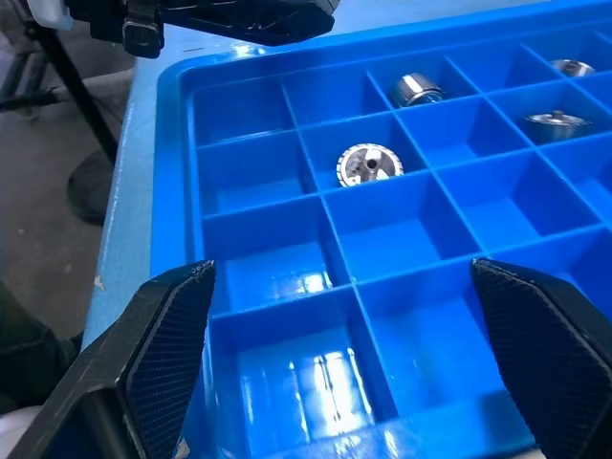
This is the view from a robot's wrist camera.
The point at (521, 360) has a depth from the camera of 8.0 cm.
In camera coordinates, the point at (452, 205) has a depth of 16.9 cm.
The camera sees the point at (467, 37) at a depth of 24.0 cm.
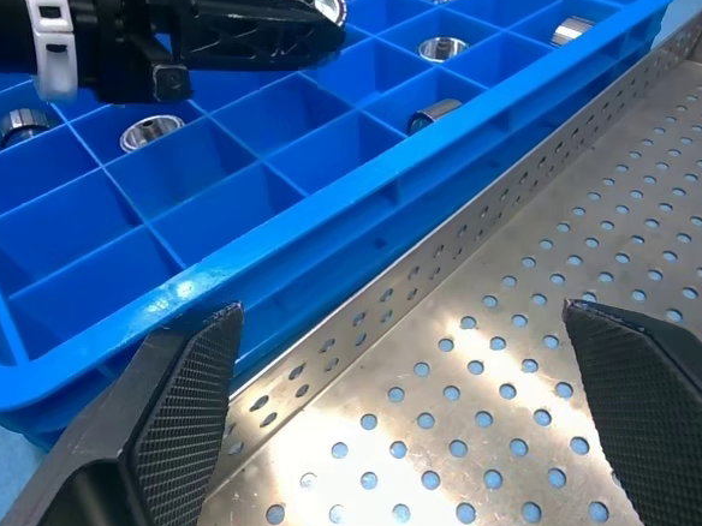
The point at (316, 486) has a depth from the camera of 17.2 cm.
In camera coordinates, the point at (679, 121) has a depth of 29.0 cm.
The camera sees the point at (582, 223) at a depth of 24.4 cm.
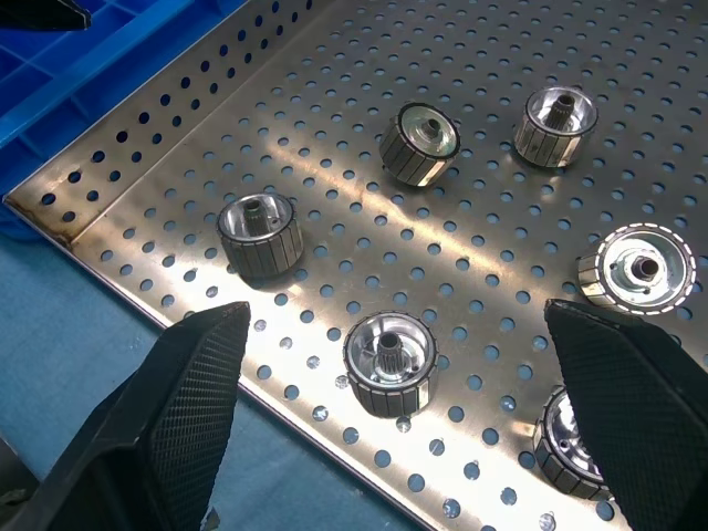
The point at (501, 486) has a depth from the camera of 17.4 cm.
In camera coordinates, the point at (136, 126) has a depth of 23.4 cm.
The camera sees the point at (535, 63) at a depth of 27.9 cm.
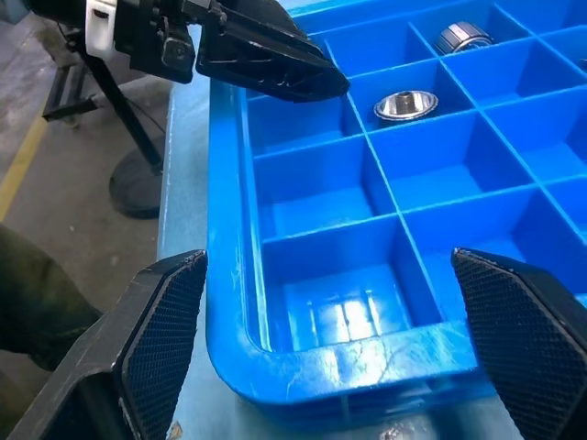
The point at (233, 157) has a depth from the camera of 14.0 cm.
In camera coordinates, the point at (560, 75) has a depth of 18.1 cm.
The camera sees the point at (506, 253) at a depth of 15.9 cm.
